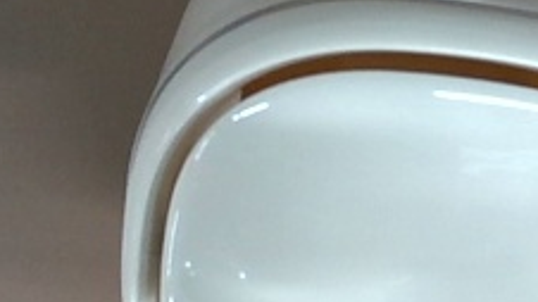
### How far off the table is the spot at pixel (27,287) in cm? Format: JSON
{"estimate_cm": 0.0}

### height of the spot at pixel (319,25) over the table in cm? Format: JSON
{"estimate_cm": 13.0}

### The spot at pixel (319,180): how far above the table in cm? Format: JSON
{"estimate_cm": 13.9}

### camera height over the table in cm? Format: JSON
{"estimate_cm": 29.3}

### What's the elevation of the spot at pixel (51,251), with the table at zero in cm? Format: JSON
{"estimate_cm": 0.0}

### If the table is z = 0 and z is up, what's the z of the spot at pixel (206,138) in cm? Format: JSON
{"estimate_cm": 13.8}

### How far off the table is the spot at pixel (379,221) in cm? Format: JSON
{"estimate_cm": 13.9}

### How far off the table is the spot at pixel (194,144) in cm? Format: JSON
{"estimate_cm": 13.7}

